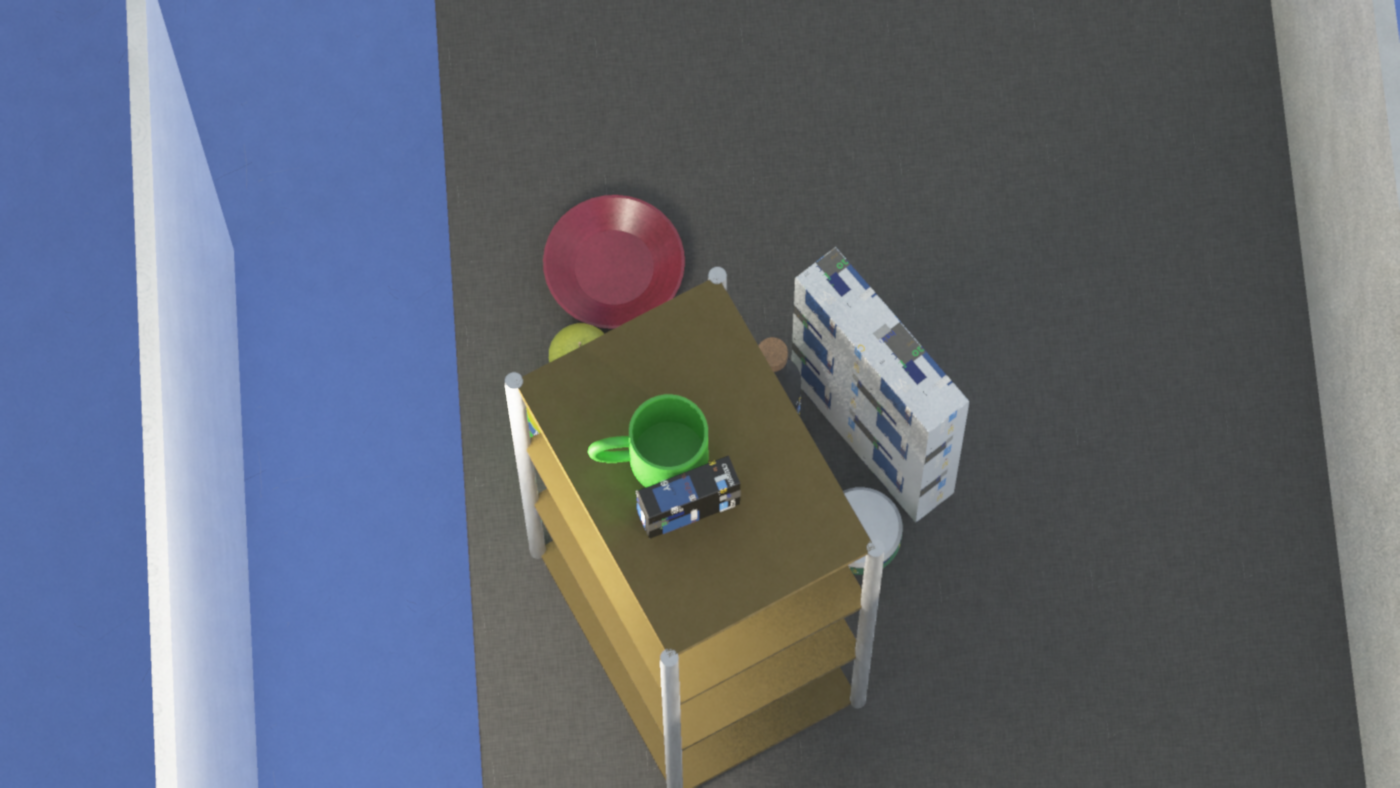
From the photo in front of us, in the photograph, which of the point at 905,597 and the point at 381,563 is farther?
the point at 381,563

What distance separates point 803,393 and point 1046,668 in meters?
0.381

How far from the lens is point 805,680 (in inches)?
173.18

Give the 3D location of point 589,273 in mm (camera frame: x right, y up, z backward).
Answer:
(-115, 126, -4728)

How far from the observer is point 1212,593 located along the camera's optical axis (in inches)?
182.07

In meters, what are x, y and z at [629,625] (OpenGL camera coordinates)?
(-0.066, -0.215, -4.224)

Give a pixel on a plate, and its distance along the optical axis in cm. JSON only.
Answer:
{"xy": [613, 260], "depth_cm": 473.3}

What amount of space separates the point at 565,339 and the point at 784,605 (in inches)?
21.14

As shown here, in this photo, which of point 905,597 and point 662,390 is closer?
point 662,390

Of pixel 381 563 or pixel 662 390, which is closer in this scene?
pixel 662 390

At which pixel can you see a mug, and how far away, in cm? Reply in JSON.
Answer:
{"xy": [660, 440], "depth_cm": 408.0}

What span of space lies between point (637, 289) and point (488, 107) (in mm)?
259

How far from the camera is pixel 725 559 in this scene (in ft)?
13.288

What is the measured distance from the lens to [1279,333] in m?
4.709

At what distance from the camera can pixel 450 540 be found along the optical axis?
5.478 metres

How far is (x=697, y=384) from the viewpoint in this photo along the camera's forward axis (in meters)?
4.100

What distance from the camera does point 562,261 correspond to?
186.02 inches

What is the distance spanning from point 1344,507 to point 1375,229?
0.406 metres

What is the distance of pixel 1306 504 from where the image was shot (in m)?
4.653
